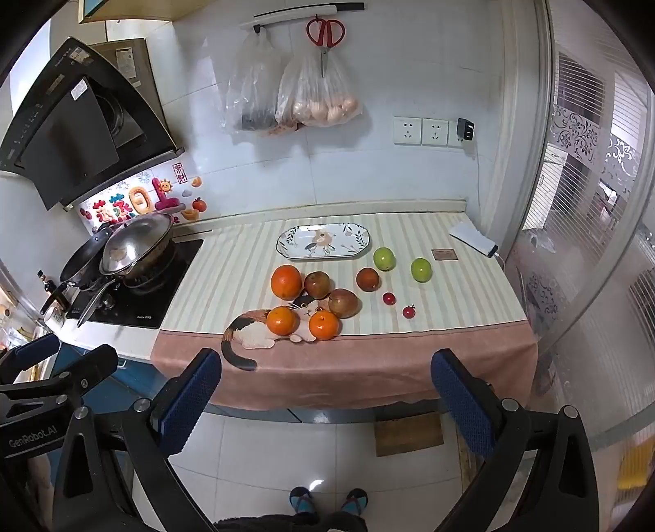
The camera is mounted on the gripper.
<question>Pixel <123, 170> is how far from the camera, in mm?</question>
<answer>That's 619 millimetres.</answer>
<question>Pixel <416, 82> is how far from the camera, in mm?</question>
<answer>That's 523 millimetres.</answer>
<question>Pixel <250, 118> is how far from the camera, in mm?</question>
<answer>That's 530 millimetres.</answer>
<question>Pixel <504, 109> is how far from the camera, in mm?</question>
<answer>That's 474 millimetres.</answer>
<question>Pixel <271, 423> is how far from the camera, in mm?</question>
<answer>That's 1107 millimetres.</answer>
